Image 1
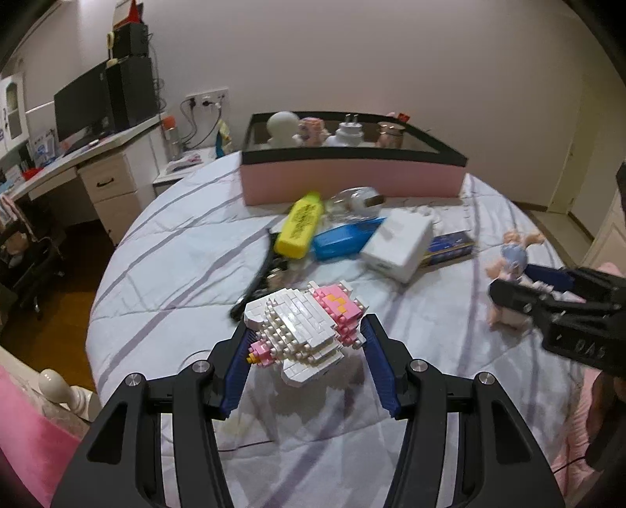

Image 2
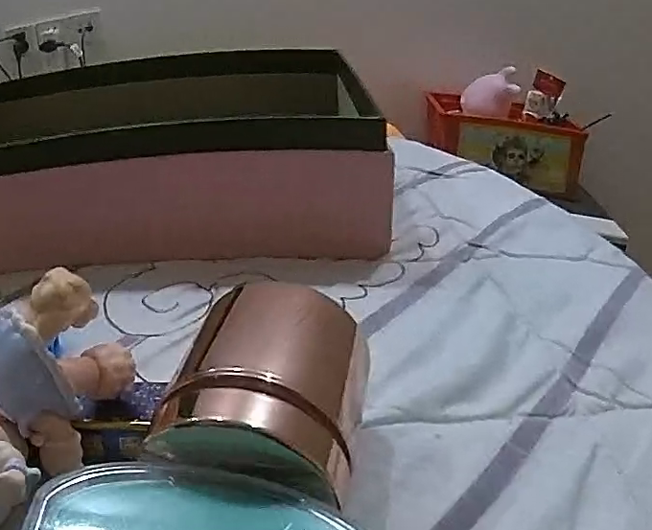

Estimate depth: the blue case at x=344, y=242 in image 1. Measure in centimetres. Relative to the camera, the blue case at x=344, y=242 in image 1 sits at a depth of 18.4 cm.
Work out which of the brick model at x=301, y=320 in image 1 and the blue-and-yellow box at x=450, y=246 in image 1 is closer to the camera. Depth-wise, of the brick model at x=301, y=320 in image 1 and the blue-and-yellow box at x=450, y=246 in image 1, the nearer is the brick model.
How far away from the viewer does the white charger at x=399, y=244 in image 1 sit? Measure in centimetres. The depth of the white charger at x=399, y=244 in image 1 is 16.2 cm.
